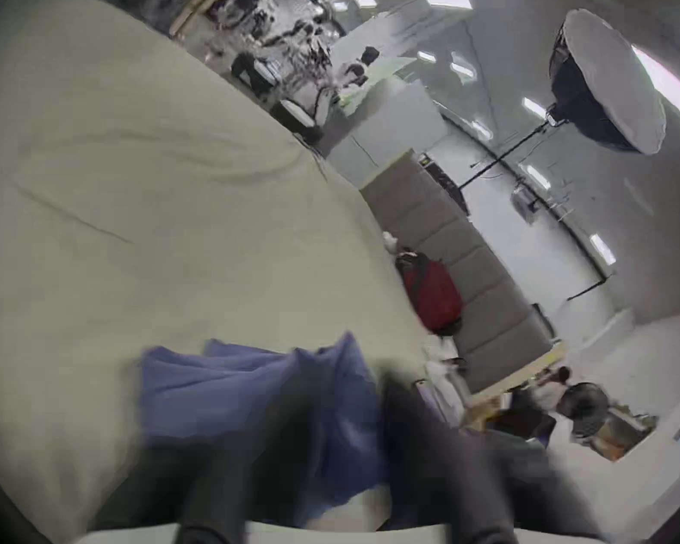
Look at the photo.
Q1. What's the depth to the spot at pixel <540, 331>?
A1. 0.652 m

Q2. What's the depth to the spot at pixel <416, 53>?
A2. 4.788 m

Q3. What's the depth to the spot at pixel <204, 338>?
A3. 0.202 m

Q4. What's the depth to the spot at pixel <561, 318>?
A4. 3.896 m

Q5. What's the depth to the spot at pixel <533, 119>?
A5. 4.232 m

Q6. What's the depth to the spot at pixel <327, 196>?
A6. 0.760 m

